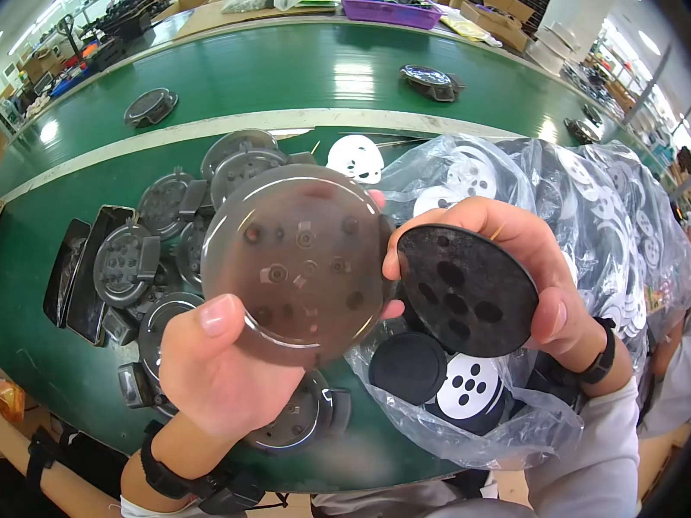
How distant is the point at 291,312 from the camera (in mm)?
115

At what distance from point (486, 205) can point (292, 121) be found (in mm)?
280

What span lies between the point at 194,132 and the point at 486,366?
429 mm

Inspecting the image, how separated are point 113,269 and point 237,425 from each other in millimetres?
223

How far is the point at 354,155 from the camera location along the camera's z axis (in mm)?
279

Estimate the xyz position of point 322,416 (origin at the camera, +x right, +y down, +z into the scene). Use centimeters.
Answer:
(-1.7, 12.7, 18.7)

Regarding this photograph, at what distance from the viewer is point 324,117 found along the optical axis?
30.7cm

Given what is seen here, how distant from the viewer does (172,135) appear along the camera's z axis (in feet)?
0.940

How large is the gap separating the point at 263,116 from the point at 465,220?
0.307 meters

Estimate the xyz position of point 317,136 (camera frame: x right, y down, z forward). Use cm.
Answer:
(-3.2, -14.8, 29.5)

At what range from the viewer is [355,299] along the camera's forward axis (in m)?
0.128

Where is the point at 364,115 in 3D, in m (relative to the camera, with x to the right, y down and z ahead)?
(0.028, -0.189, 0.316)

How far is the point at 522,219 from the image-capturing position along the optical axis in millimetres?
103

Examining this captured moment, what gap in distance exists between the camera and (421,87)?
0.364 meters

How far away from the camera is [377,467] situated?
18.2 cm

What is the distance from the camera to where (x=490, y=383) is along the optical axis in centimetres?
19.1
